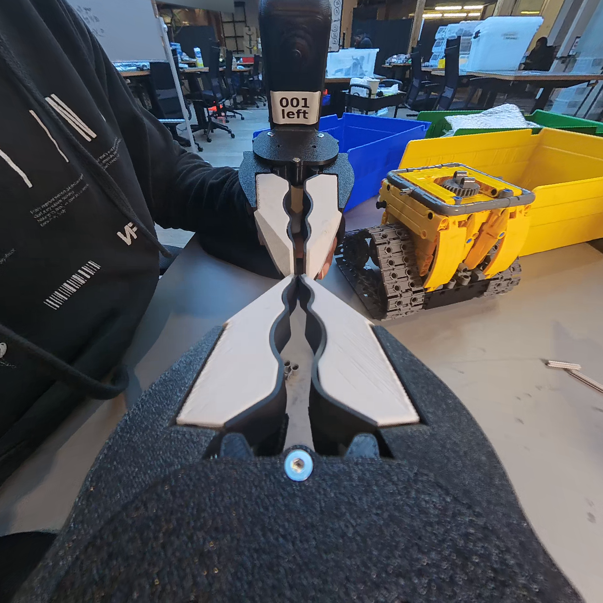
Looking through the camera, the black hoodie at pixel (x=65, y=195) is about 7.8 inches away.
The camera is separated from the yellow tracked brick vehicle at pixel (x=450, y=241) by 7.7 inches.
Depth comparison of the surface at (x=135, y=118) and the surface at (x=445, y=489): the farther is the surface at (x=135, y=118).
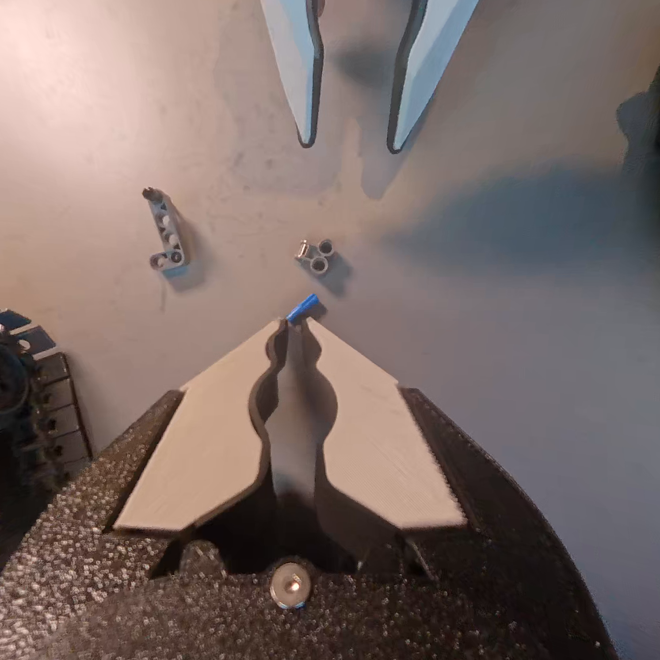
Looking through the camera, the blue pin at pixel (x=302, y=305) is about 6.0 inches away.
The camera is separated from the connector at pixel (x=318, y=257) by 6.0 inches.
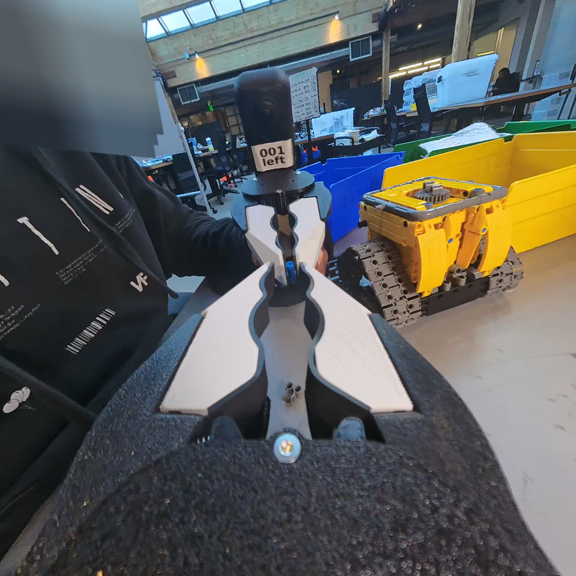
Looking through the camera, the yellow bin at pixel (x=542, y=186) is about 10.0 inches away.
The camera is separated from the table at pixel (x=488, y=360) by 7.8 inches.
